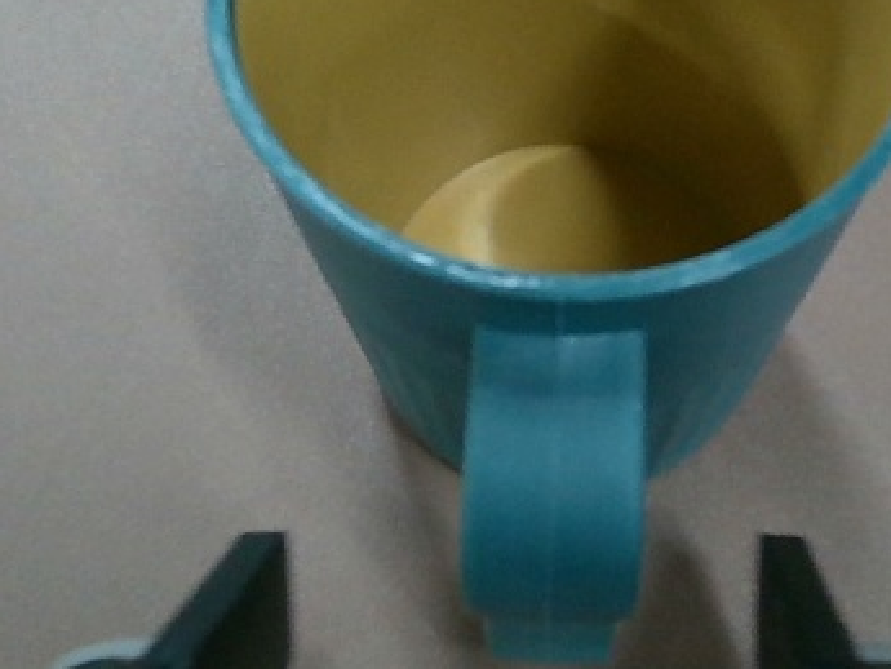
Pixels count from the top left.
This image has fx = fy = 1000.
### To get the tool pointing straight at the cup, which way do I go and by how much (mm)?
10 millimetres right, then 100 millimetres up

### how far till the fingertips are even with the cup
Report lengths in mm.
about 14 millimetres

